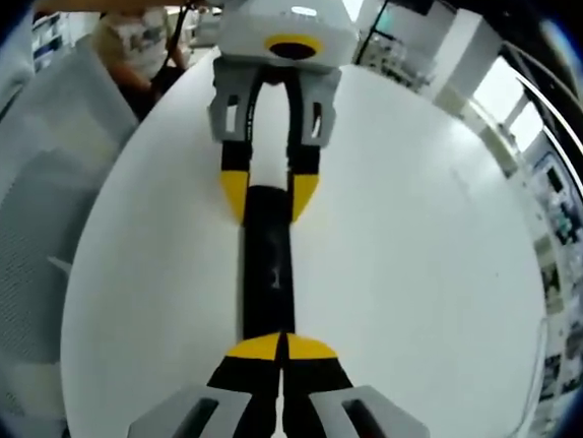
Point (x=335, y=232) closer than point (x=385, y=109)? (yes/no)
yes

Ranking point (x=95, y=237) and point (x=438, y=306) by distance from the camera, which comes out farther?
point (x=438, y=306)

Estimate the camera's range to point (x=292, y=97).
approx. 14.2 centimeters

Are the camera and point (x=267, y=275) separated by more than 6 centimeters? (yes/no)
yes

So how far is point (x=335, y=232) from point (x=267, y=275)?
approx. 8.4 centimeters

